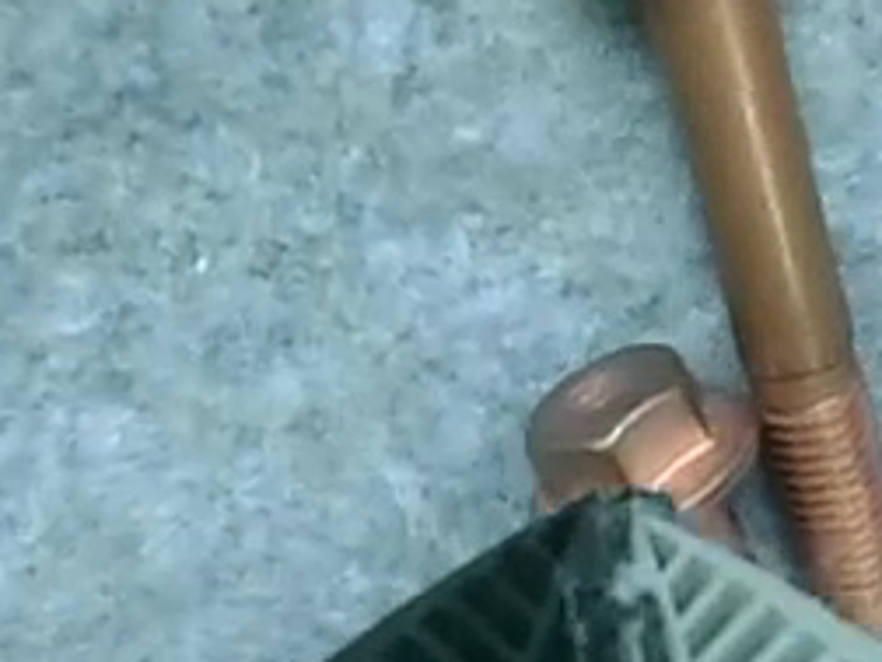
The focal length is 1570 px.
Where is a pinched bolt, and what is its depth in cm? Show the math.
Position in the image: (642, 425)
Opposite edges: (533, 412), (756, 458)
Span in pixels = √((756 - 533)² + (458 - 412)²) = 228 px
Actual span ≈ 1.9 cm
Distance from the camera = focal length · actual span / span in pixels = 1570 · 1.9 / 228 = 13.1 cm
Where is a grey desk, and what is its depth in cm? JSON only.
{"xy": [82, 176], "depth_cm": 12.9}
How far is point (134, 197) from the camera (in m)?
0.130
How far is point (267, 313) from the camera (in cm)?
13.3
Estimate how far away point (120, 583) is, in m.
0.141
